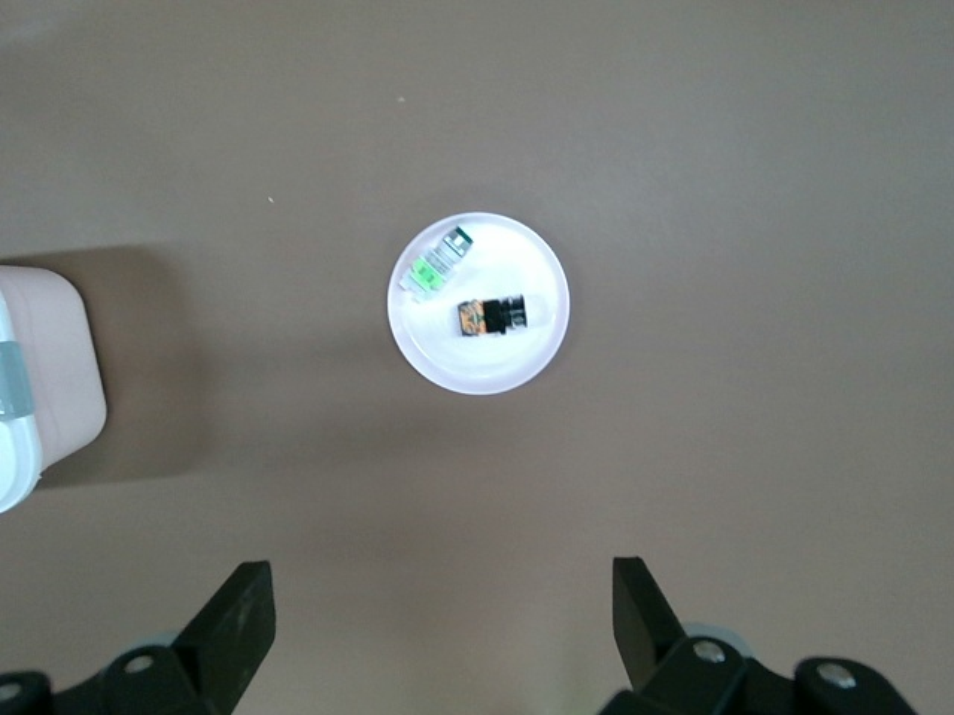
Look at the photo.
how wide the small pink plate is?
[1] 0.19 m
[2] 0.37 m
[1]

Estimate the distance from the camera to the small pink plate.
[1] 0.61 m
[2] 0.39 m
[1]

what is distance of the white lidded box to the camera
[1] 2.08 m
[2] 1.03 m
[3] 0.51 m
[3]

